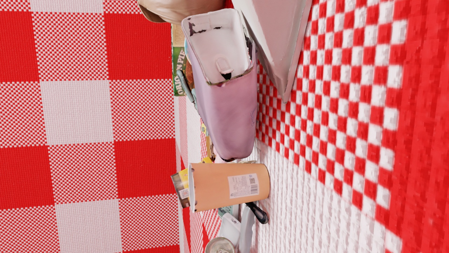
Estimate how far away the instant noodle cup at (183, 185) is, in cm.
86.6
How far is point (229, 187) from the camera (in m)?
0.479
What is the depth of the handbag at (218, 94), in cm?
49.3
